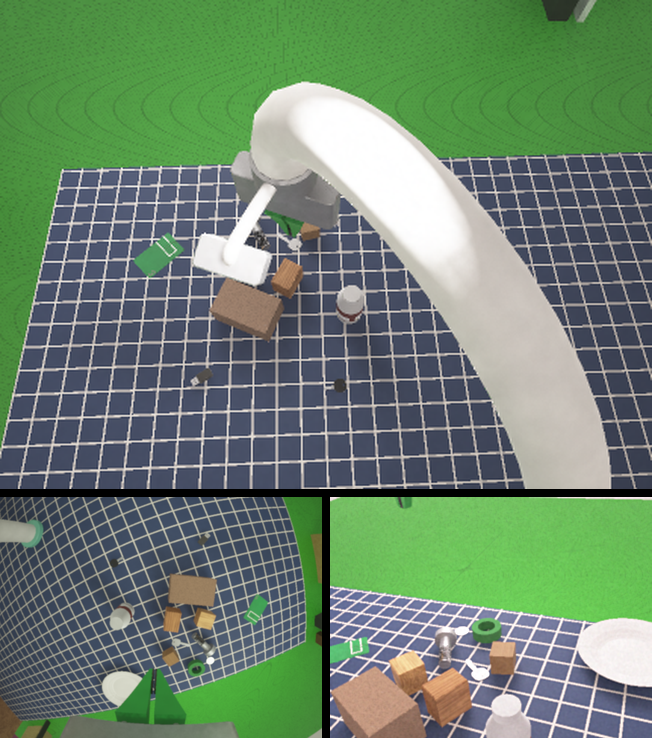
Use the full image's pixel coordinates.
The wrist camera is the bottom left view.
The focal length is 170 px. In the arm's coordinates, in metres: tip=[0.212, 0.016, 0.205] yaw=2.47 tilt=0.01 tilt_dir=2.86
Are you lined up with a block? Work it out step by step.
Block: pixel (171, 619)
Where the gripper would land: (158, 606)
Error right in the picture ≈ 0.034 m
Error up in the picture ≈ -0.019 m
Picture right, in the arm's axes = (cos(yaw), sin(yaw)) = (cos(2.47), sin(2.47)) = (-0.783, 0.622)
Picture up, in the arm's axes = (-sin(yaw), cos(yaw)) = (-0.622, -0.783)
Move = error right * picture right + error up * picture up = 0.034 * (-0.783, 0.622) + (-0.019) * (-0.622, -0.783) = (-0.015, 0.036) m
Target = tip + move = (0.212, 0.016) + (-0.015, 0.036) = (0.197, 0.052) m
Length of the move = sqrt((-0.015)^2 + 0.036^2) = 0.039 m
Lined up (within 0.02 m)? 0.039 >= 0.02, so no
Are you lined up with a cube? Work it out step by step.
Cube: pixel (170, 657)
Where the gripper would land: (158, 606)
Error right in the picture ≈ 0.037 m
Error up in the picture ≈ -0.134 m
Picture right, in the arm's axes = (cos(yaw), sin(yaw)) = (cos(2.47), sin(2.47)) = (-0.783, 0.622)
Picture up, in the arm's axes = (-sin(yaw), cos(yaw)) = (-0.622, -0.783)
Move = error right * picture right + error up * picture up = 0.037 * (-0.783, 0.622) + (-0.134) * (-0.622, -0.783) = (0.054, 0.128) m
Target = tip + move = (0.212, 0.016) + (0.054, 0.128) = (0.266, 0.144) m
Length of the move = sqrt(0.054^2 + 0.128^2) = 0.139 m
Lined up (within 0.02 m)? 0.139 >= 0.02, so no
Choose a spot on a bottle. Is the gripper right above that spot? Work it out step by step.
Bottle: pixel (121, 616)
Where the gripper would land: (158, 606)
Error right in the picture ≈ -0.081 m
Error up in the picture ≈ -0.001 m
Picture right, in the arm's axes = (cos(yaw), sin(yaw)) = (cos(2.47), sin(2.47)) = (-0.783, 0.622)
Picture up, in the arm's axes = (-sin(yaw), cos(yaw)) = (-0.622, -0.783)
Move = error right * picture right + error up * picture up = -0.081 * (-0.783, 0.622) + (-0.001) * (-0.622, -0.783) = (0.064, -0.050) m
Target = tip + move = (0.212, 0.016) + (0.064, -0.050) = (0.276, -0.034) m
Length of the move = sqrt(0.064^2 + (-0.050)^2) = 0.081 m
Lined up (within 0.02 m)? 0.081 >= 0.02, so no
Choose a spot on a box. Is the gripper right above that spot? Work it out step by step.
Box: pixel (191, 589)
Where the gripper would land: (158, 606)
Error right in the picture ≈ 0.077 m
Error up in the picture ≈ 0.057 m
Picture right, in the arm's axes = (cos(yaw), sin(yaw)) = (cos(2.47), sin(2.47)) = (-0.783, 0.622)
Picture up, in the arm's axes = (-sin(yaw), cos(yaw)) = (-0.622, -0.783)
Move = error right * picture right + error up * picture up = 0.077 * (-0.783, 0.622) + 0.057 * (-0.622, -0.783) = (-0.096, 0.003) m
Target = tip + move = (0.212, 0.016) + (-0.096, 0.003) = (0.116, 0.019) m
Length of the move = sqrt((-0.096)^2 + 0.003^2) = 0.096 m
Lined up (within 0.02 m)? 0.096 >= 0.02, so no
